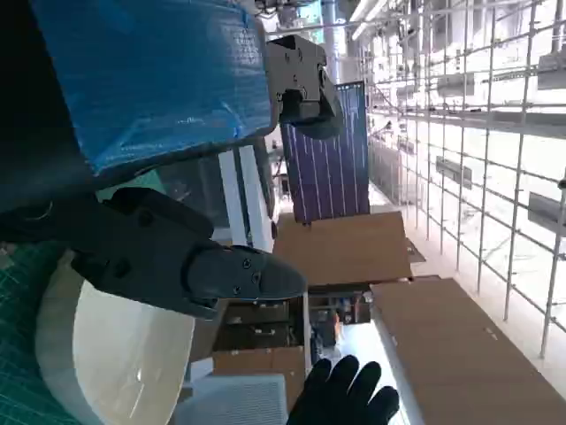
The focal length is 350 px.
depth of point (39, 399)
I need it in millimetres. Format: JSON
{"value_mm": 262}
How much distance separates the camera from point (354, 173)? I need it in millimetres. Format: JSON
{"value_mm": 1532}
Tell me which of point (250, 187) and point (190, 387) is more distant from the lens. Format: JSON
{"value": "point (250, 187)"}
